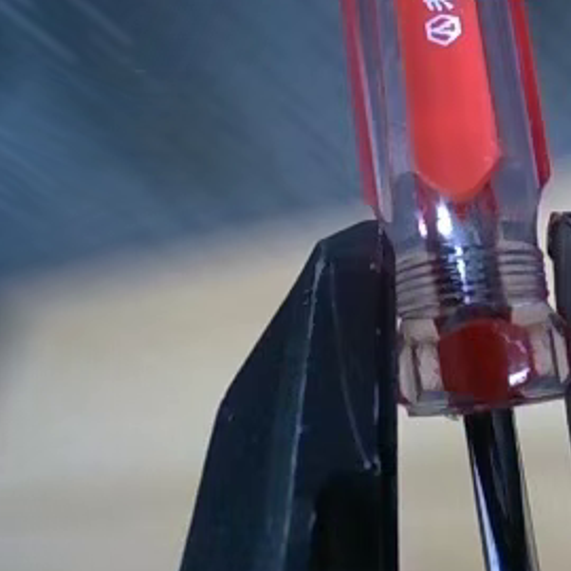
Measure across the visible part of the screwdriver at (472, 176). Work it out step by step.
Physical size: about 2.4 cm
Edge pixels: (364, 192), (548, 166)
Apparent size = sqrt((548 - 364)^2 + (192 - 166)^2) = 186 px
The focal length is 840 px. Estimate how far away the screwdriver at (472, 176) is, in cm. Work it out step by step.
Distance = focal length * physical size / apparent size = 840 * 2.4 / 186 = 10.8 cm
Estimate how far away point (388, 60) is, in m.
0.108
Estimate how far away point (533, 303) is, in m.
0.096
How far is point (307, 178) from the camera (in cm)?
34.1
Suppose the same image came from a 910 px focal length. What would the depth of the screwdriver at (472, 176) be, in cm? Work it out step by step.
Distance = focal length * physical size / apparent size = 910 * 2.4 / 186 = 11.7 cm
